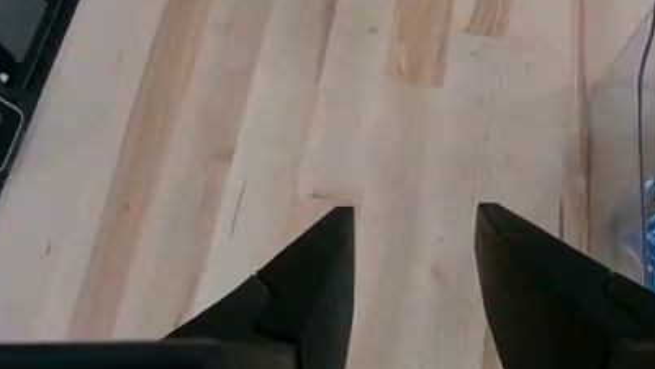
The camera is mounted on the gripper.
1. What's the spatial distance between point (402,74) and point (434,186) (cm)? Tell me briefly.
Roughly 8.5 centimetres.
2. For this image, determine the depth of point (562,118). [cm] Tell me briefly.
Close to 36.2 centimetres.
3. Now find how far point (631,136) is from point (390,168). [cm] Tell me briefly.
roughly 17.4 centimetres
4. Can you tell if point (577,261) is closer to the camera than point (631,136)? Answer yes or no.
yes
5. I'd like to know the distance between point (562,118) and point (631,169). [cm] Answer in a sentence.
I get 5.8 centimetres.
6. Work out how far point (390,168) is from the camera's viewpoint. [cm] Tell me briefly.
Depth: 35.7 centimetres.
